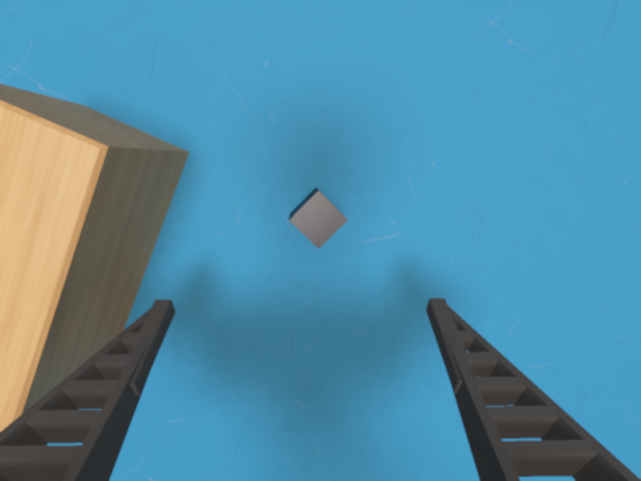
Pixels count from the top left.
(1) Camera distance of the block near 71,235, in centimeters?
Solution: 10.0 centimeters
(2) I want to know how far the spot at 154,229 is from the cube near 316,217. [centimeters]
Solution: 7.9 centimeters
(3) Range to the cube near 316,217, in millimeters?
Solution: 165 millimeters
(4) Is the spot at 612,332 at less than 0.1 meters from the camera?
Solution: No
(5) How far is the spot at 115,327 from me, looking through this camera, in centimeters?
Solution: 17.3 centimeters
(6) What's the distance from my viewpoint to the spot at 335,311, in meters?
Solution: 0.198 meters
